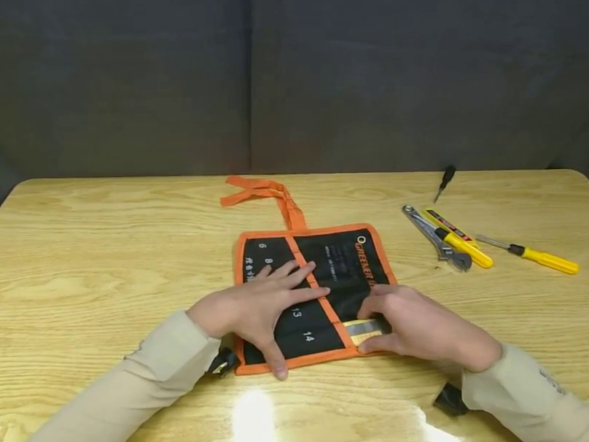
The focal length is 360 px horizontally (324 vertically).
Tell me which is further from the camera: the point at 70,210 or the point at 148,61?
the point at 70,210

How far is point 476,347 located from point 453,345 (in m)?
0.020

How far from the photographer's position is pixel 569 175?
0.625 meters

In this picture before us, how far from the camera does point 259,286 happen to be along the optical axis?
1.244 ft

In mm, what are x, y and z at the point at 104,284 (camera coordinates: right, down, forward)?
(-250, 92, 482)

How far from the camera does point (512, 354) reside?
0.996 feet

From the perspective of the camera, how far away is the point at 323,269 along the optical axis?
48.6 cm

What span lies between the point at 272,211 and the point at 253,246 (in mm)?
82

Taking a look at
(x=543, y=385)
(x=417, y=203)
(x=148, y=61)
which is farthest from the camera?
(x=417, y=203)

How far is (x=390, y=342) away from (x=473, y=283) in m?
0.180

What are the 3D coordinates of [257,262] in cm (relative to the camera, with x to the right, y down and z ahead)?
(-5.0, 6.3, 49.1)

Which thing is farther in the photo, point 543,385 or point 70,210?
point 70,210

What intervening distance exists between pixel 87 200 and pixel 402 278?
1.665ft

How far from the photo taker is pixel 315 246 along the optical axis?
51.6cm

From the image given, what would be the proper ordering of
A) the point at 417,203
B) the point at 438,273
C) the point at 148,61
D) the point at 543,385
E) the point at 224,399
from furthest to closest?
the point at 417,203 → the point at 438,273 → the point at 148,61 → the point at 224,399 → the point at 543,385

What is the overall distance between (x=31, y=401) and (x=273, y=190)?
1.347ft

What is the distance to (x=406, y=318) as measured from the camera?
0.344m

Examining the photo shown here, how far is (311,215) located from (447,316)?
27.4 centimetres

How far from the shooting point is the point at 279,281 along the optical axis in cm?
41.8

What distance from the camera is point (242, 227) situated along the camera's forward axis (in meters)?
0.539

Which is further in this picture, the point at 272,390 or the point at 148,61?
the point at 148,61

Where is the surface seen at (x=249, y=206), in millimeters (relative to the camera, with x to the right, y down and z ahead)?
(-70, -26, 568)

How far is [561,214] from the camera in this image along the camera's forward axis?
566 millimetres
